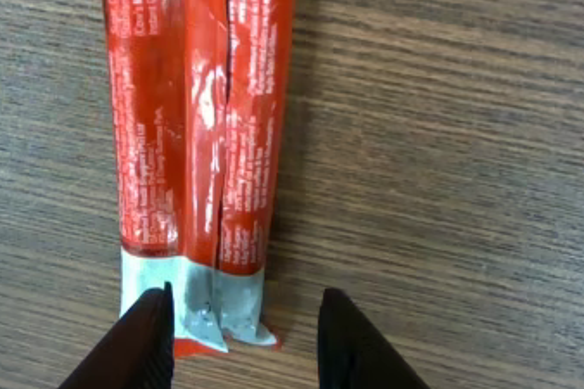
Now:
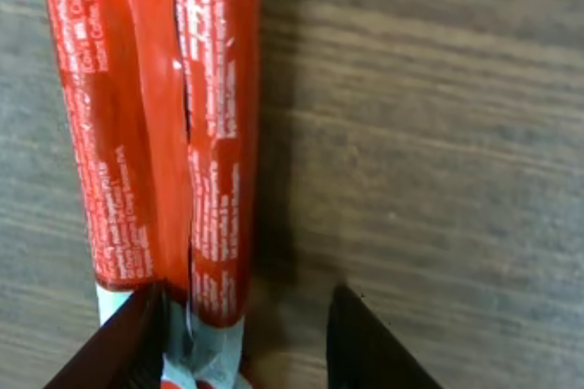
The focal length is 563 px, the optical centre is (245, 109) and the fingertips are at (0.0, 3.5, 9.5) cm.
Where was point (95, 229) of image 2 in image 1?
[126, 190]
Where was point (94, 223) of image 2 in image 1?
[124, 185]
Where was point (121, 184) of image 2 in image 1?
[156, 145]
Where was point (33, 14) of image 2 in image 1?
[75, 13]
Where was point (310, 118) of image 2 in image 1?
[319, 103]
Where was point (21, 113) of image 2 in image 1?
[61, 102]
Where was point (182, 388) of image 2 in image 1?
[204, 342]
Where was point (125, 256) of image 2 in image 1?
[150, 220]
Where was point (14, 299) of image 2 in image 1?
[47, 273]
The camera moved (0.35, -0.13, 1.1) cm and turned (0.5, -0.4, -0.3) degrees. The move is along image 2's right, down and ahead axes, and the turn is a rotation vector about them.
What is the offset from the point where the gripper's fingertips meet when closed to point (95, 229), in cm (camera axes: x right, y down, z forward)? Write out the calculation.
Match in image 1: (126, 190)
Lens distortion: small
With the camera's turn undone = (126, 190) rotated by (-0.5, 0.4, 0.3) degrees = (130, 194)
Parallax in x = 130 - 95 = 35 px
Pixels from centre = 130 - 245 = -115 px
Depth = (focal length * move right - pixels from centre * move ahead) / parallax = (563 * 0.35 - (-115) * 1.1) / 35 = (197.05 - (-126.5)) / 35 = 323.55 / 35 = 9.2 cm
Right of the camera = (x - centre x) * depth / focal length = (95 - 245) * 9.2 / 563 = -2.5 cm
Down from the camera = (y - centre y) * depth / focal length = (229 - 109) * 9.2 / 563 = 2.0 cm
From the fingertips = (right, down, depth) - fingertips = (-2.5, 2.0, 9.2) - (0.0, 3.5, 9.5) = (-2.5, -1.5, -0.3) cm
Is that point where the fingertips would close? maybe
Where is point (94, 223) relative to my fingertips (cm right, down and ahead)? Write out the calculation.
Match in image 1: (124, 185)
Lens distortion: small
With the camera's turn undone = (124, 185) rotated by (-0.5, 0.4, 0.3) degrees = (128, 189)
Parallax in x = 128 - 94 = 34 px
Pixels from centre = 128 - 245 = -117 px
Depth = (focal length * move right - pixels from centre * move ahead) / parallax = (563 * 0.35 - (-117) * 1.1) / 34 = (197.05 - (-128.7)) / 34 = 325.75 / 34 = 9.6 cm
Right of the camera = (x - centre x) * depth / focal length = (94 - 245) * 9.6 / 563 = -2.6 cm
Down from the camera = (y - centre y) * depth / focal length = (223 - 109) * 9.6 / 563 = 1.9 cm
From the fingertips = (right, down, depth) - fingertips = (-2.6, 1.9, 9.6) - (0.0, 3.5, 9.5) = (-2.6, -1.6, 0.1) cm
Is that point where the fingertips would close? maybe
